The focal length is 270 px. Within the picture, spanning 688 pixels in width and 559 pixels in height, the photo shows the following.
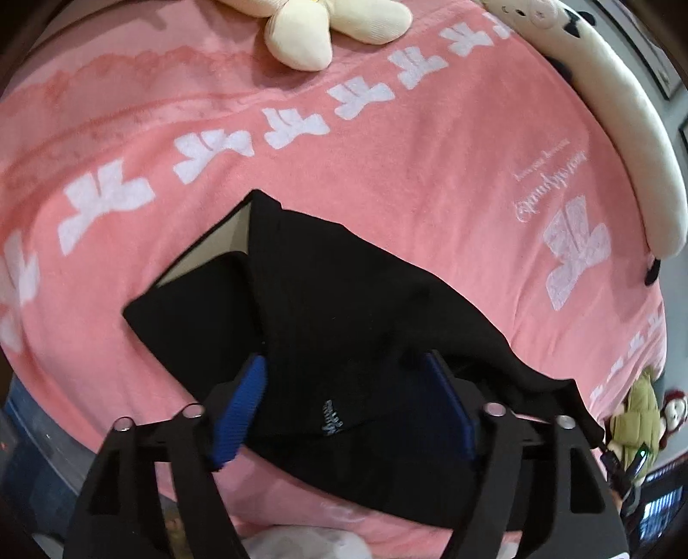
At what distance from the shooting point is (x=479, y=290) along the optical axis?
1.409ft

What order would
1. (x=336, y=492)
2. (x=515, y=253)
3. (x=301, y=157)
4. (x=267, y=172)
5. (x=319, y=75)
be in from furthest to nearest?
(x=515, y=253) → (x=319, y=75) → (x=301, y=157) → (x=267, y=172) → (x=336, y=492)

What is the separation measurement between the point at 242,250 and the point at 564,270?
2.251 ft

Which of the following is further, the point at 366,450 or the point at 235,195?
the point at 235,195

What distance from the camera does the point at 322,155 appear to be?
356mm

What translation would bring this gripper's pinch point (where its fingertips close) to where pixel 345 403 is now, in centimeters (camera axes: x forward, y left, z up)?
(5.0, 0.0, -4.8)

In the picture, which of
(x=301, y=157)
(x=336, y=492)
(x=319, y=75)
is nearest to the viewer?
(x=336, y=492)

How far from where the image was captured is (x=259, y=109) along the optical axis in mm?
327

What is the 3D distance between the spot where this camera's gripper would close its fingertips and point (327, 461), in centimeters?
10.1

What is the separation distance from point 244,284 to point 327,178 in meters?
0.223

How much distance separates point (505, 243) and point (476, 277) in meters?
0.117

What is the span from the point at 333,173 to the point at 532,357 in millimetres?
544

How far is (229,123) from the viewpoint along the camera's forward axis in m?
0.289

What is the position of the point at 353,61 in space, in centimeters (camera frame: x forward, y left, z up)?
(37.7, -1.5, 44.0)

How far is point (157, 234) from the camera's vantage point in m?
0.185

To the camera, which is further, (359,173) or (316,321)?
(359,173)

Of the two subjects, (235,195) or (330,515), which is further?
(235,195)

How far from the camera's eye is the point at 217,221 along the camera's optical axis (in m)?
0.220

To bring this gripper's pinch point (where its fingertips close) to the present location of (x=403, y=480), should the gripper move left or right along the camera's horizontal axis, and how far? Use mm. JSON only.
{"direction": "right", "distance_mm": 49}

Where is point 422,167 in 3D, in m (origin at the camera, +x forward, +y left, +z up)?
(0.406, -0.129, 0.206)

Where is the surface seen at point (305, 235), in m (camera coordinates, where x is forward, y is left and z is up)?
(0.220, 0.034, 0.044)

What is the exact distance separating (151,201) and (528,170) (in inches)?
25.05

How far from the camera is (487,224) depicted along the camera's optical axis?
444 mm

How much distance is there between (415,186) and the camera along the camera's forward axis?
404 millimetres

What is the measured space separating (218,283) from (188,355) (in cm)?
5.5

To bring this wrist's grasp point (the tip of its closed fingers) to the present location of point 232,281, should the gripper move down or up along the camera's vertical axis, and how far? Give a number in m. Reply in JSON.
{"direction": "up", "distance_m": 0.040}

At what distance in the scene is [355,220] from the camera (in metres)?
0.334
